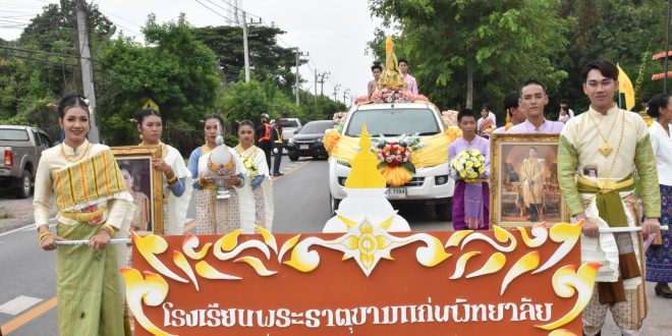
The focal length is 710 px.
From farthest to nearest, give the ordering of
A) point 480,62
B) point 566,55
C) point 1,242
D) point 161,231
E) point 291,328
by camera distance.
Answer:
1. point 566,55
2. point 480,62
3. point 1,242
4. point 161,231
5. point 291,328

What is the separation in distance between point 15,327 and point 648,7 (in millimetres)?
35513

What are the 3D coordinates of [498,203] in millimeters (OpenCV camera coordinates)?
(1201, 260, 5273)

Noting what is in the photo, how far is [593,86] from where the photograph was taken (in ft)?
13.6

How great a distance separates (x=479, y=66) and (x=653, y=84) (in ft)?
50.5

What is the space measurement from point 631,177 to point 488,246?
3.73ft

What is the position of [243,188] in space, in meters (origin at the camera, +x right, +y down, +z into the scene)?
(-0.81, 0.18, 6.28)

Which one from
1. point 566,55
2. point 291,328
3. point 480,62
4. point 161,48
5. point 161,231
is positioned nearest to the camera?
point 291,328

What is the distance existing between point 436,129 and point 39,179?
729cm

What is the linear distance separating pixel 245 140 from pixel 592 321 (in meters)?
3.54

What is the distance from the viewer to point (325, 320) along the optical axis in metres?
3.65

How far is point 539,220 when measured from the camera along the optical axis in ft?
17.2

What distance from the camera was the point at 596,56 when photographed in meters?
37.5

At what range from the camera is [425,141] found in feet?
33.4

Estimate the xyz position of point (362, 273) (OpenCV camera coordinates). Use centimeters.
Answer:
(14, 54, 364)

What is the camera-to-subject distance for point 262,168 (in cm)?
655

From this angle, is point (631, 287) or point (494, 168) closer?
point (631, 287)

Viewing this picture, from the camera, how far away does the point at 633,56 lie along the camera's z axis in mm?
36312

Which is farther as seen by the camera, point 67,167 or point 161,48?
point 161,48

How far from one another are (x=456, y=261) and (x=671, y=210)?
3352mm

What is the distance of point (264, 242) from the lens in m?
3.67

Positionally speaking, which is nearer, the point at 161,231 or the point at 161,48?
the point at 161,231

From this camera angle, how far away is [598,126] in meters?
4.14
